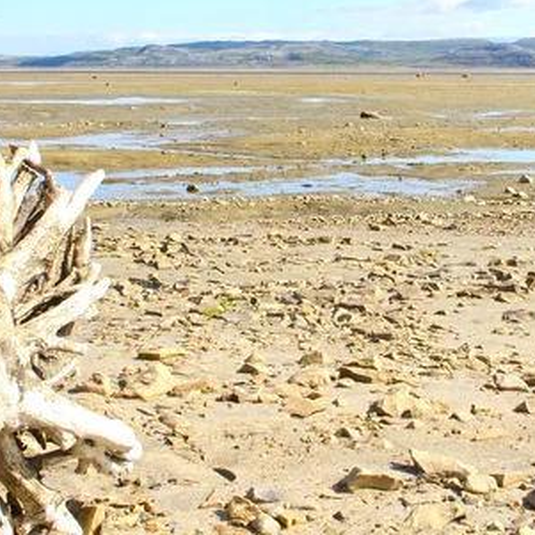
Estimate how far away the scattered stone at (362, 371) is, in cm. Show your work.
Opposite edges: (339, 373), (385, 370)
True span ≈ 34.4 cm
Span in the image = √((385 - 339)² + (373 - 370)²) = 46 px
Focal length ≈ 1080 px
Depth = focal length · true span / span in the image = 1080 · 34.4 / 46 = 807.7 cm
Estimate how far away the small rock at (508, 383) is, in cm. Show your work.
Opposite edges: (493, 383), (527, 383)
True span ≈ 24.9 cm
Span in the image = 527 - 493 = 34 px
Depth = focal length · true span / span in the image = 1080 · 24.9 / 34 = 790.9 cm
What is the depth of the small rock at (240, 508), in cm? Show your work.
Opposite edges: (227, 502), (254, 520)
True span ≈ 16.4 cm
Span in the image = √((254 - 227)² + (520 - 502)²) = 32 px
Depth = focal length · true span / span in the image = 1080 · 16.4 / 32 = 553.5 cm
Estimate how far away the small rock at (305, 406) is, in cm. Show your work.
Opposite edges: (283, 405), (325, 409)
True span ≈ 28.2 cm
Span in the image = √((325 - 283)² + (409 - 405)²) = 42 px
Depth = focal length · true span / span in the image = 1080 · 28.2 / 42 = 725.1 cm
